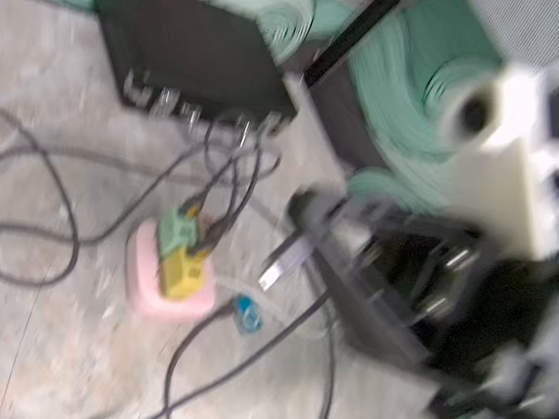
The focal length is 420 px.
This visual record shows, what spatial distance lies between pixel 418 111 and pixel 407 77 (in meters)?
0.064

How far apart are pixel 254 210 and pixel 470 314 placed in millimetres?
438

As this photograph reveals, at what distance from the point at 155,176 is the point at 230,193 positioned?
0.122 m

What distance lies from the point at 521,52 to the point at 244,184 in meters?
0.386

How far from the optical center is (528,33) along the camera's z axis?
67.9cm

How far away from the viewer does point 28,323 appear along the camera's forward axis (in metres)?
0.323

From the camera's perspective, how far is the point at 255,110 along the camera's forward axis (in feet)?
2.120

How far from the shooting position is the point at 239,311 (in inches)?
19.62

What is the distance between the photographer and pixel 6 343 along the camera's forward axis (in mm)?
302

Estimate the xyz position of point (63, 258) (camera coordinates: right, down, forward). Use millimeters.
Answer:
(-215, 45, 376)

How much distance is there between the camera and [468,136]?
24.8 centimetres

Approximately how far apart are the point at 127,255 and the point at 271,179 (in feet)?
1.017

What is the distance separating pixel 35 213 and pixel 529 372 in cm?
38.8

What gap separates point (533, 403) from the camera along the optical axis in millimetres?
178

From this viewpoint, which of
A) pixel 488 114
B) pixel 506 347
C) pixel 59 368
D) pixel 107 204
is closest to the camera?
pixel 506 347

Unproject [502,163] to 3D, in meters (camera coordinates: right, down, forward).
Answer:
(0.096, -0.018, 0.234)

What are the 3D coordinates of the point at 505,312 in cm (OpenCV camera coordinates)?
(8.4, 4.0, 19.7)

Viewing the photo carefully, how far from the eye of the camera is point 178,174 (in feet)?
1.794

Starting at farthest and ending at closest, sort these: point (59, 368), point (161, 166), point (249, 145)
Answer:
point (249, 145) → point (161, 166) → point (59, 368)

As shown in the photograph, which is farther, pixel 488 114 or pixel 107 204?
pixel 107 204

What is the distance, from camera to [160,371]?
397 mm

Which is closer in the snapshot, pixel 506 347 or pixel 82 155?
pixel 506 347

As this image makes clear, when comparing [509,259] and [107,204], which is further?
[107,204]
